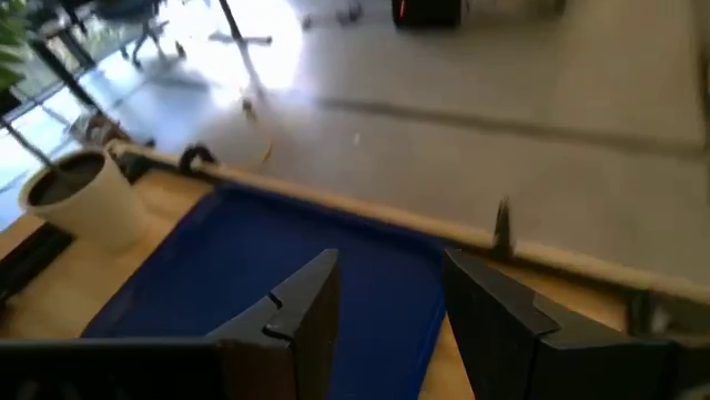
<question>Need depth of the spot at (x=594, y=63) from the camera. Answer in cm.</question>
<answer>The camera is 219 centimeters from the spot at (x=594, y=63).</answer>
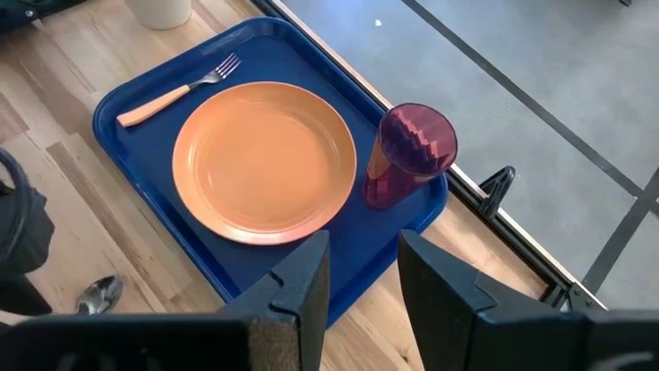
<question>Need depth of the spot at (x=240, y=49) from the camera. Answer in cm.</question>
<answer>The camera is 57 centimeters from the spot at (x=240, y=49).</answer>
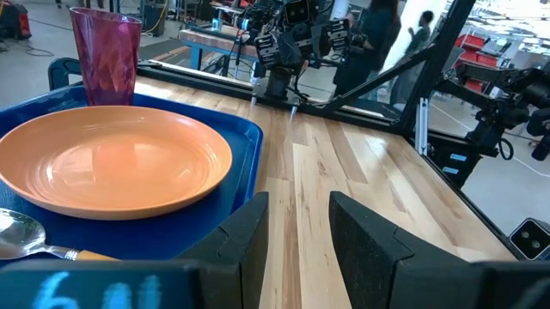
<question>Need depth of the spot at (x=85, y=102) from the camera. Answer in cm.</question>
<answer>The camera is 49 centimeters from the spot at (x=85, y=102).</answer>
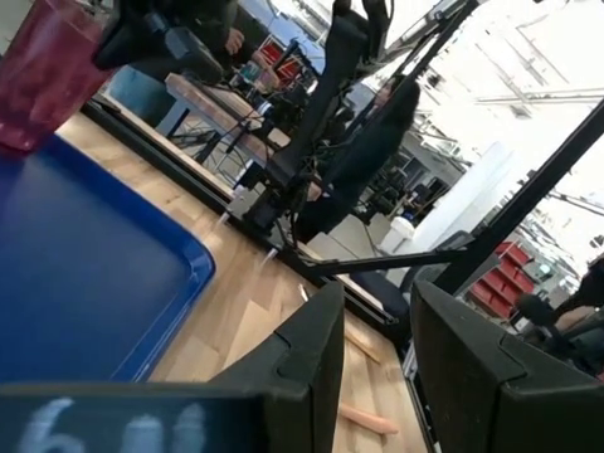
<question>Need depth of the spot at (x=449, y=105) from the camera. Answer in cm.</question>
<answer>The camera is 506 centimeters from the spot at (x=449, y=105).</answer>
